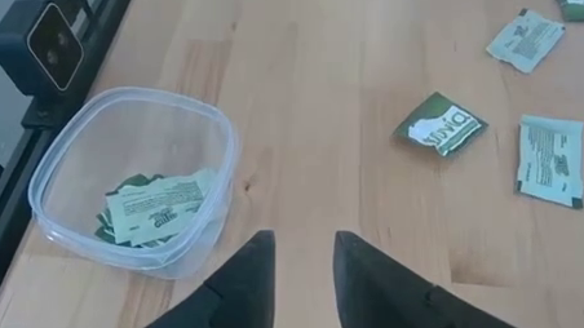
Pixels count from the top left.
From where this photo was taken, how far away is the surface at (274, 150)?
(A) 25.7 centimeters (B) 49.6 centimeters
A
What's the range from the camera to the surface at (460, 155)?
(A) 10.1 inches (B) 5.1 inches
A
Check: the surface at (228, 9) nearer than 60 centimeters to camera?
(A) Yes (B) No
A
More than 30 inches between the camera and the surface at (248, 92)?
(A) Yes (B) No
B
